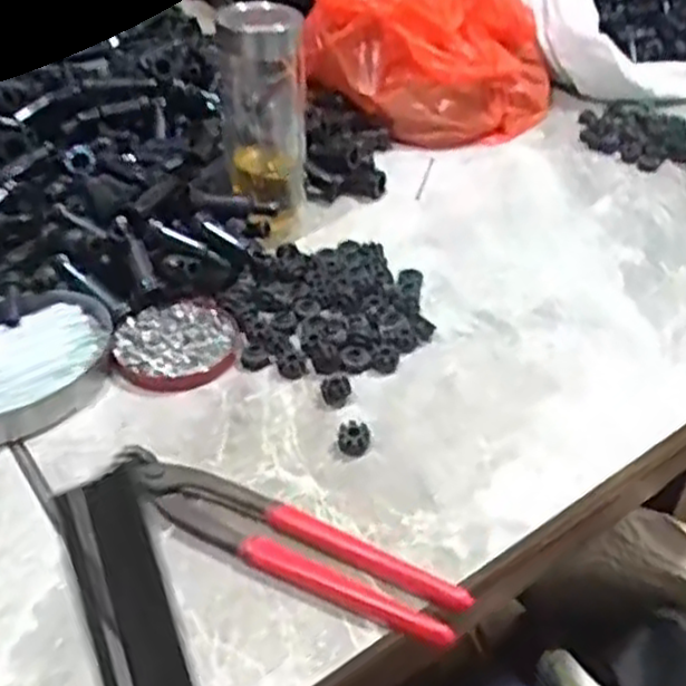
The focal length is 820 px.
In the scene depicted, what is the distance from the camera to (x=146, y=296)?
55.3 cm

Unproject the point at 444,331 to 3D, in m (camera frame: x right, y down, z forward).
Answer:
(0.071, -0.008, 0.573)

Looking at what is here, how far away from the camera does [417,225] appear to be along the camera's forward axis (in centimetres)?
68.1

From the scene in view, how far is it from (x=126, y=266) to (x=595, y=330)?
1.077ft

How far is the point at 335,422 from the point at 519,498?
0.116m

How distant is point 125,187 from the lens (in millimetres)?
611

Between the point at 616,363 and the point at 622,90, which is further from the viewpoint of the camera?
the point at 622,90

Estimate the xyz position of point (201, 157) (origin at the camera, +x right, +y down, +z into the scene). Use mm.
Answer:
(-117, -153, 671)

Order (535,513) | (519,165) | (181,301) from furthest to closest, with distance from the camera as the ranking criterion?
1. (519,165)
2. (181,301)
3. (535,513)

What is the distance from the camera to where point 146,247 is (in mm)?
577

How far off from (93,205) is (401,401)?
0.277 m

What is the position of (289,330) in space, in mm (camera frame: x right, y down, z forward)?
(-37, -9, 561)

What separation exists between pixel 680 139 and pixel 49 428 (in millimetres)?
623

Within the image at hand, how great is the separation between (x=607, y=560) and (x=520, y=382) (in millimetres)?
200

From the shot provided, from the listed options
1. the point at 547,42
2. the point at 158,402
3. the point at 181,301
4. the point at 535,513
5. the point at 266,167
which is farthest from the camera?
the point at 547,42

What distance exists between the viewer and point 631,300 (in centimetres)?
60.4

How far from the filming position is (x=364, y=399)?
51.6 cm

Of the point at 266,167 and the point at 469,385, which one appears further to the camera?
the point at 266,167

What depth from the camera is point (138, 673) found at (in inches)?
8.55

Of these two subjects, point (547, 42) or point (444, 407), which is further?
point (547, 42)

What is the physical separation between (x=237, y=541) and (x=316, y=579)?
1.81 inches

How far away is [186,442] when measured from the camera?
485 millimetres

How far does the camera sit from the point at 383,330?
547 millimetres
